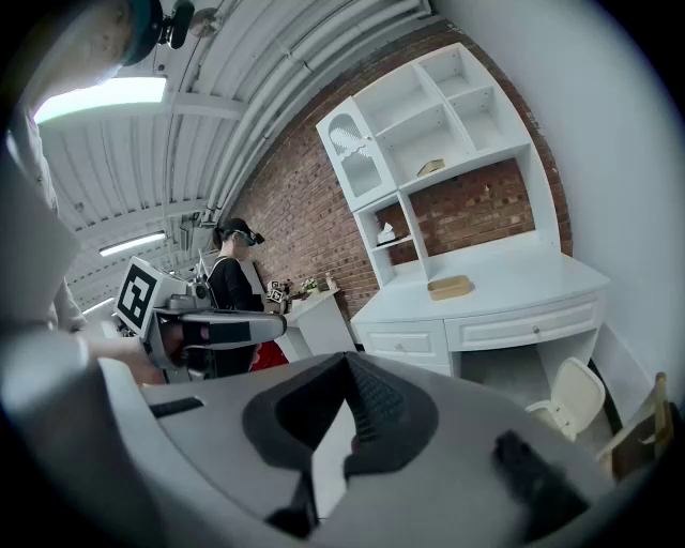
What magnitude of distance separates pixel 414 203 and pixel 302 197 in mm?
1090

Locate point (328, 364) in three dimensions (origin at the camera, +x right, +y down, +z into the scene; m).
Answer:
(-0.011, 0.058, 0.094)

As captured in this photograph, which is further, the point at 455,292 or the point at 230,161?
the point at 230,161

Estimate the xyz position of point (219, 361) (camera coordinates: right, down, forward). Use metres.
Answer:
(-0.153, 0.109, 0.154)

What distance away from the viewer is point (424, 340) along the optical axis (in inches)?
21.91

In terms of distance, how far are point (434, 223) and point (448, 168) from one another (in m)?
0.43

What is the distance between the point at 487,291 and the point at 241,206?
3050 mm

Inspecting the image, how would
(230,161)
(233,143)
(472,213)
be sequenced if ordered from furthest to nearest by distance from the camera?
(230,161)
(233,143)
(472,213)

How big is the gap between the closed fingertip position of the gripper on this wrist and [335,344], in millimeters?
1480

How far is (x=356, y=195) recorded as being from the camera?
89.0cm

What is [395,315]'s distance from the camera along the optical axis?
0.63 m

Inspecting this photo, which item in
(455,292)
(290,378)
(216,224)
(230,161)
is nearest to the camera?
(290,378)

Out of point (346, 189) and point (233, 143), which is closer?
point (346, 189)

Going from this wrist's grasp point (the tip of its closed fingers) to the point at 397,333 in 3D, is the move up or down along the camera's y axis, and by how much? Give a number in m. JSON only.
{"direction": "down", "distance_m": 0.194}

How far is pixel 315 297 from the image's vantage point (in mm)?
1575

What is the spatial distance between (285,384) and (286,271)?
6.955 feet

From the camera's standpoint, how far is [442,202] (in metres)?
0.91

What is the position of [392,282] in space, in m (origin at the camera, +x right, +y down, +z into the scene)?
(0.310, 0.063, 1.031)

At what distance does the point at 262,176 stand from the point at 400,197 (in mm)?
1877

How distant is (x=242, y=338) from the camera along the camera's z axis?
137 mm

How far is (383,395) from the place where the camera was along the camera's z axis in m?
0.06

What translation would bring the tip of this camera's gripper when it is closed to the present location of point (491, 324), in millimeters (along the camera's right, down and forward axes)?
(474, 114, 290)

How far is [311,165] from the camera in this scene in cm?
135.2

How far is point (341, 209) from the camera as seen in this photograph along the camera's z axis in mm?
1338

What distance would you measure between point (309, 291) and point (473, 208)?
5.193 feet

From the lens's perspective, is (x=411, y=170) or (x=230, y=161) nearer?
(x=411, y=170)

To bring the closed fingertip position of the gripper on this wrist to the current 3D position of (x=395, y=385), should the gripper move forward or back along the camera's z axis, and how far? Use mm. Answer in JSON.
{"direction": "back", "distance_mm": 46}
